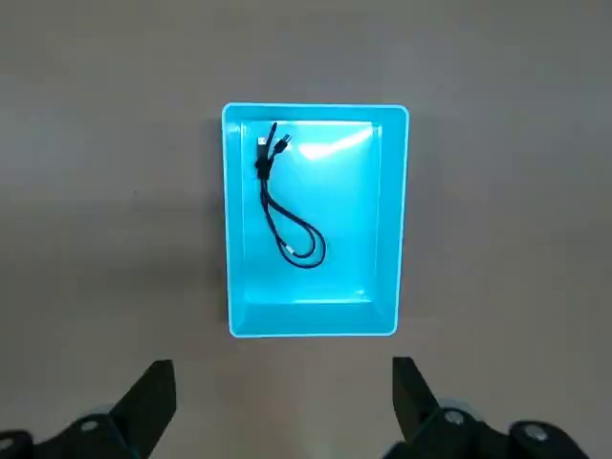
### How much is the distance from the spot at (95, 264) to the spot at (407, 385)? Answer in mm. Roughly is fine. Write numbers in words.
Six hundred nine millimetres.

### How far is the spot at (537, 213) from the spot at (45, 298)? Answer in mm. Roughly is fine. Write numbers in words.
Eight hundred twenty-six millimetres.

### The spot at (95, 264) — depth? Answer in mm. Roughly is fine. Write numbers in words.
Five hundred ninety-six millimetres.

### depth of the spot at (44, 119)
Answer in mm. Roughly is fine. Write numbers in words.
Five hundred fifty millimetres.

